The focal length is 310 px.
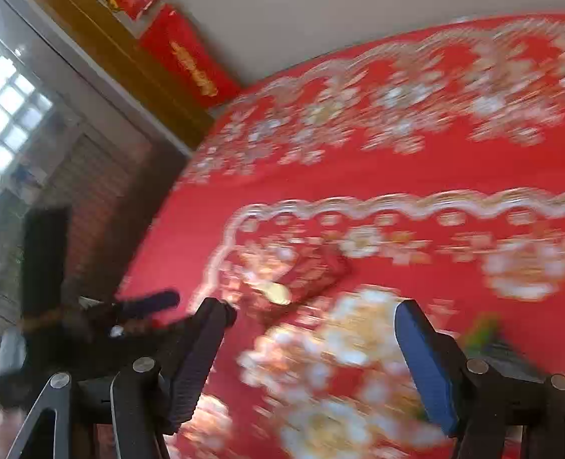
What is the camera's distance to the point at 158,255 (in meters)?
0.418

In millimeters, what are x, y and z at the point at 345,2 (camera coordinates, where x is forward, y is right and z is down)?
(359, 86, -337)

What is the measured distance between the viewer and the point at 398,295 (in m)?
0.181

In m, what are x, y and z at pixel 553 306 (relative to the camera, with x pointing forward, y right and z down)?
(0.114, 0.144, 0.042)

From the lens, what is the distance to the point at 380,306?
0.184 m

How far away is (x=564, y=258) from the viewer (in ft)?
0.394

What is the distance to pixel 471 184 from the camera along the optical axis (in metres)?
0.187

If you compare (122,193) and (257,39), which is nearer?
(257,39)

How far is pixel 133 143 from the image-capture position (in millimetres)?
650

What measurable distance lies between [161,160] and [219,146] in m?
0.293

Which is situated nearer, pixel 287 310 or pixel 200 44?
pixel 287 310

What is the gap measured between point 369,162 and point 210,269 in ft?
0.626

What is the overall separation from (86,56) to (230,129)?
1.373 ft

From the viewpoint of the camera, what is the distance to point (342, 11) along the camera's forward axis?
0.377 meters

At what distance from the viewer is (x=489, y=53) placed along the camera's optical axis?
9.31 inches

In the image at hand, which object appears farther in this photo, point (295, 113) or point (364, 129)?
point (295, 113)

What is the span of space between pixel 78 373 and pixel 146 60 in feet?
2.294
